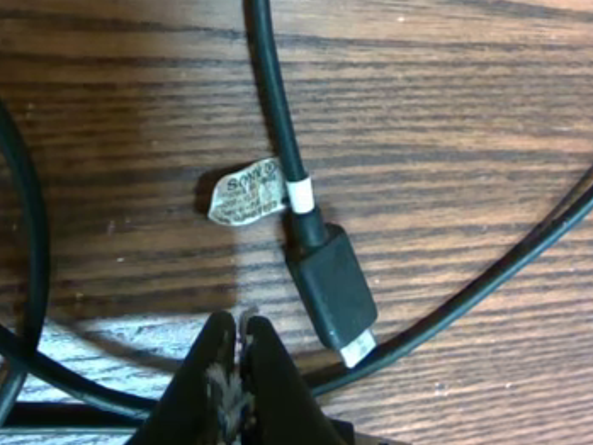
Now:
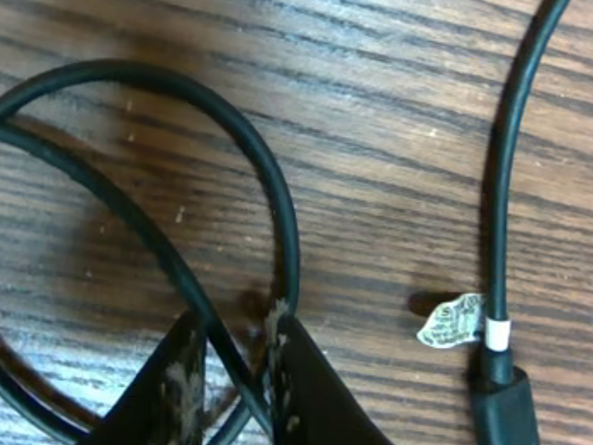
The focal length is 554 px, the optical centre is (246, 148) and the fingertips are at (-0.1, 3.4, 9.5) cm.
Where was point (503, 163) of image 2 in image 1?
[259, 4]
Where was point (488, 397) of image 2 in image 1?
[302, 263]
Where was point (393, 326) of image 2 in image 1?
[189, 214]
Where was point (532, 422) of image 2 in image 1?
[358, 275]
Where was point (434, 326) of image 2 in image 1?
[222, 204]
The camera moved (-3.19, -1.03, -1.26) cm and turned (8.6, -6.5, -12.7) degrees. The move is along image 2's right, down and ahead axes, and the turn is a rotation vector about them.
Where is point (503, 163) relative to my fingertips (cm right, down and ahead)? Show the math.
Match in image 1: (259, 4)
Lens distortion: small
With the camera's turn undone = (259, 4) rotated by (-8.6, 6.5, 12.7) degrees = (343, 101)
Disparity in x = 343 - 503 = -160 px
Pixels from centre = 343 - 246 = 97 px
Depth = (focal length * move right - pixels from centre * move ahead) / disparity = (554 * (-3.19) - 97 * (-1.26)) / (-160) = (-1767.26 - (-122.22)) / (-160) = -1645.04 / (-160) = 10.3 cm
Right of the camera = (x - centre x) * depth / focal length = (503 - 246) * 10.3 / 554 = 4.8 cm
Down from the camera = (y - centre y) * depth / focal length = (163 - 148) * 10.3 / 554 = 0.3 cm
From the fingertips = (right, down, depth) - fingertips = (4.8, 0.3, 10.3) - (-0.1, 3.4, 9.5) = (4.9, -3.1, 0.8) cm
Would closing now pinch that exact spot? no
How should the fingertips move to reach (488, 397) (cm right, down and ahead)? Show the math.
Match in image 1: (302, 263)
Lens distortion: small
With the camera's turn undone = (302, 263) rotated by (-8.6, 6.5, 12.7) degrees = (332, 373)
Disparity in x = 332 - 488 = -156 px
Pixels from centre = 332 - 246 = 86 px
Depth = (focal length * move right - pixels from centre * move ahead) / disparity = (554 * (-3.19) - 86 * (-1.26)) / (-156) = (-1767.26 - (-108.36)) / (-156) = -1658.9 / (-156) = 10.6 cm
Right of the camera = (x - centre x) * depth / focal length = (488 - 246) * 10.6 / 554 = 4.6 cm
Down from the camera = (y - centre y) * depth / focal length = (397 - 148) * 10.6 / 554 = 4.8 cm
From the fingertips = (right, down, depth) - fingertips = (4.6, 4.8, 10.6) - (-0.1, 3.4, 9.5) = (4.7, 1.4, 1.1) cm
Would closing now pinch that exact spot? maybe
